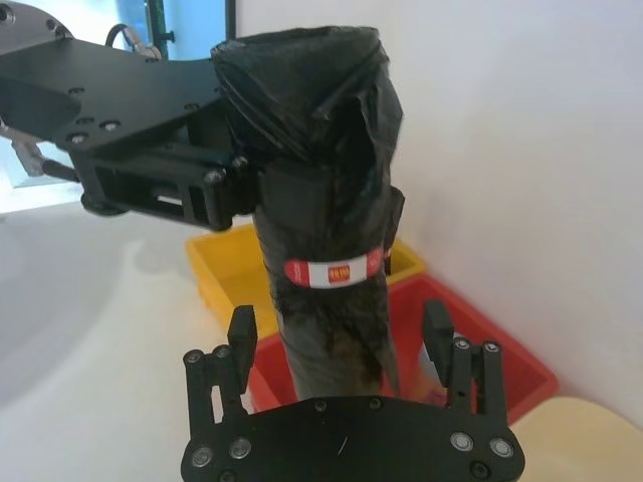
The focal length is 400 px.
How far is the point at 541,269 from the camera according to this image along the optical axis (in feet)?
1.190

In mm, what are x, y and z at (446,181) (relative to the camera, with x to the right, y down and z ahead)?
(135, -65, 432)

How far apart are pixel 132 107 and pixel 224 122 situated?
0.101 ft

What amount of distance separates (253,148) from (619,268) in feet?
1.046

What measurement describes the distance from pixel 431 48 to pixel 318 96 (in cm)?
35.7

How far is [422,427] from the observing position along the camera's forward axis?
0.354 feet

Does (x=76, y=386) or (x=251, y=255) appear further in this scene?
(x=251, y=255)

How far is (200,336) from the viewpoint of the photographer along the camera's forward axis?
0.434 metres

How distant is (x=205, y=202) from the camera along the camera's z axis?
0.374ft

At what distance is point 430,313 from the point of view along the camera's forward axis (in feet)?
0.544

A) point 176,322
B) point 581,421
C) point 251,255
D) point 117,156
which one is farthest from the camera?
point 251,255

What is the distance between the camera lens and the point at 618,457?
318 mm

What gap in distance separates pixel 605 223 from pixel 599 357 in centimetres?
11.9

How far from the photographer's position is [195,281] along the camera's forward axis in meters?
0.499

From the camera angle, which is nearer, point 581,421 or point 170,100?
point 170,100

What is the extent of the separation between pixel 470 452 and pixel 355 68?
4.25 inches

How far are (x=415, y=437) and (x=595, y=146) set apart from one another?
0.298m

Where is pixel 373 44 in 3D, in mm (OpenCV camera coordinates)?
(14, -56, 113)

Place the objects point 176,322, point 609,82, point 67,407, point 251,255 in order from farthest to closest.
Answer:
point 251,255 → point 176,322 → point 67,407 → point 609,82

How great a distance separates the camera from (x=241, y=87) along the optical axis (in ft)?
0.369

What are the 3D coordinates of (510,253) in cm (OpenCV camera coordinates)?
(18.4, 1.3, 38.5)

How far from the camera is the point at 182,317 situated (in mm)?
452

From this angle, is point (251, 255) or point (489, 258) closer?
point (489, 258)
